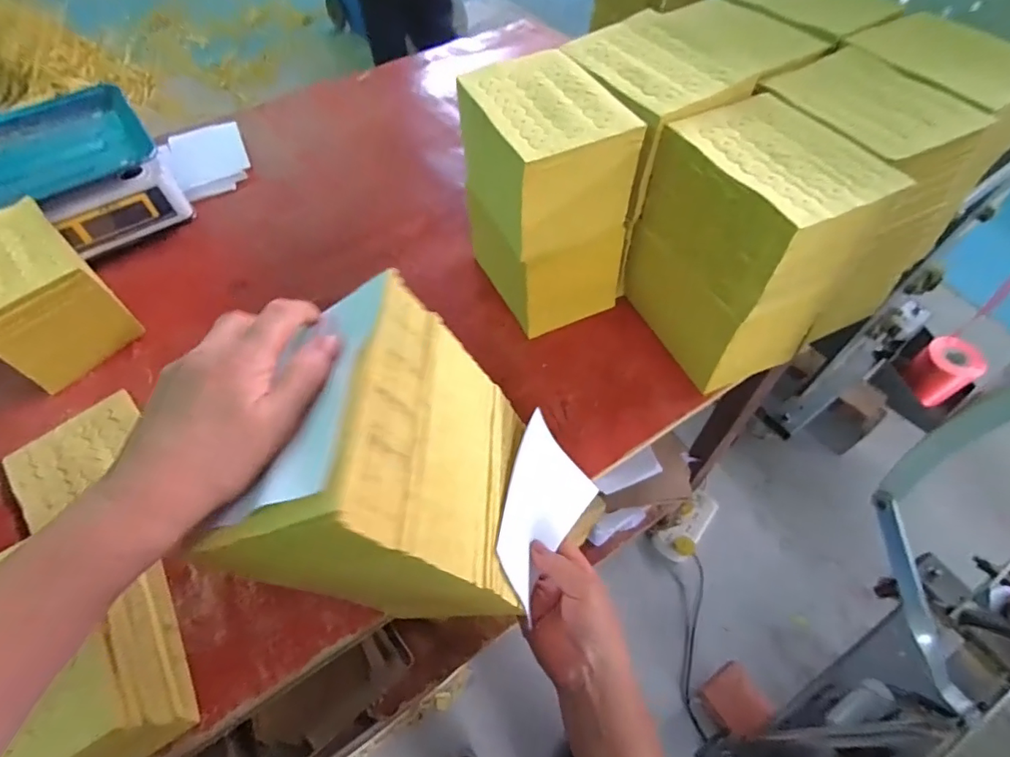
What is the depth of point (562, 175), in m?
0.48
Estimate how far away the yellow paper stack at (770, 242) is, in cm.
49.0
